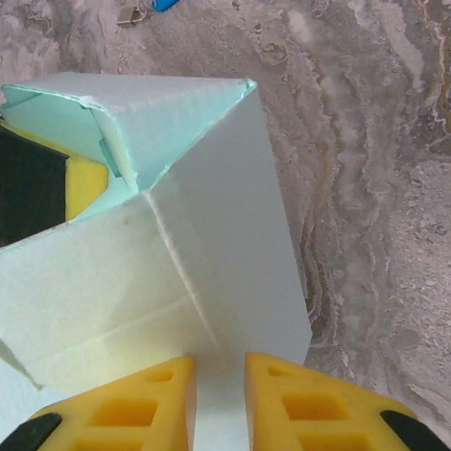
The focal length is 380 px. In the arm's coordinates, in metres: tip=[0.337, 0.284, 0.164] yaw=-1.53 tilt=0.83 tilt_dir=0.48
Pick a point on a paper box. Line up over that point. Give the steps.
Paper box: pixel (178, 266)
Where the gripper would land: (220, 372)
Gap right in the image ~ 0.002 m
Gap up in the image ~ 0.023 m
Image right, in the arm's axes = (cos(yaw), sin(yaw)) = (cos(-1.53), sin(-1.53)) = (0.041, -0.999)
Image up, in the arm's axes = (-sin(yaw), cos(yaw)) = (0.999, 0.041)
Move = gap right * image right + gap up * image up = 0.002 * (0.041, -0.999) + 0.023 * (0.999, 0.041) = (0.023, -0.001) m
Goal = tip + move = (0.337, 0.284) + (0.023, -0.001) = (0.360, 0.283) m
Distance to move = sqrt(0.023**2 + (-0.001)**2) = 0.023 m
Already lined up (within 0.02 m)? 0.023 >= 0.02, so no
